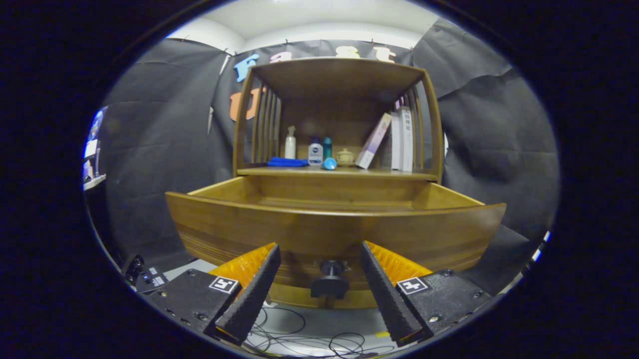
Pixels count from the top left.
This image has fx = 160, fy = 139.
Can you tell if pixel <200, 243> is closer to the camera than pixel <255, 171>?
yep
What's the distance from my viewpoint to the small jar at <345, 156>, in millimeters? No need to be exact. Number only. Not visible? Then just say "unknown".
625
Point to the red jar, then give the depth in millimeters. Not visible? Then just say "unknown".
unknown
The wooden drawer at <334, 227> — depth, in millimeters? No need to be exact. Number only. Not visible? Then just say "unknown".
145
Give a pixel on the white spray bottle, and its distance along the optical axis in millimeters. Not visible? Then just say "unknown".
<290, 143>, 664 mm
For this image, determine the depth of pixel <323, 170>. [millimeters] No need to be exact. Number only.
421
